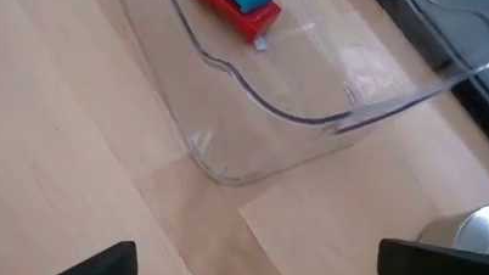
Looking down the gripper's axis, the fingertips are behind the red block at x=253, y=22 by 21.5 cm.
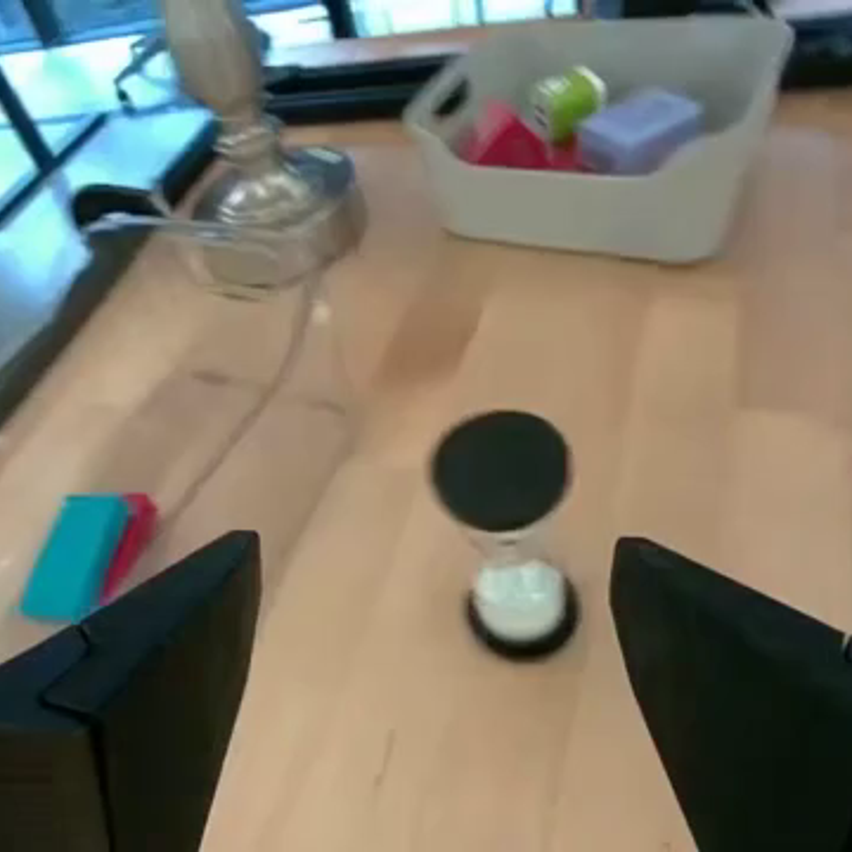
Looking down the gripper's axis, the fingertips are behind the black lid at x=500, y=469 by 13.6 cm.
